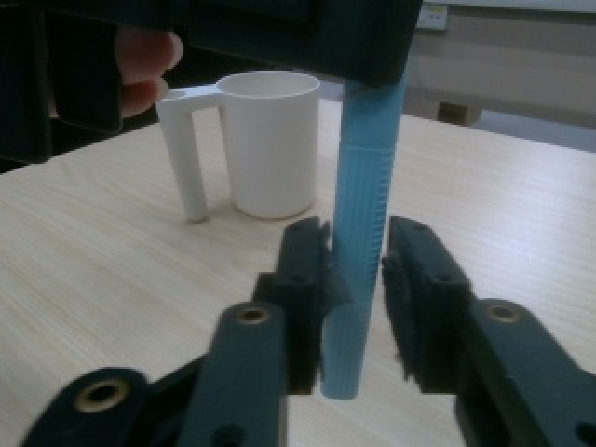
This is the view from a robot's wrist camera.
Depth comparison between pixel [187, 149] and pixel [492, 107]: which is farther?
Pixel [492, 107].

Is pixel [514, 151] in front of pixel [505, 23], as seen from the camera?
Yes.

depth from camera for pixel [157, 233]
31.0 cm.

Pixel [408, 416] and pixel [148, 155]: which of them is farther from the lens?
Pixel [148, 155].

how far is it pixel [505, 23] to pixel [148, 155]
148.7 cm.

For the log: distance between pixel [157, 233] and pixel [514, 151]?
36.9 cm.

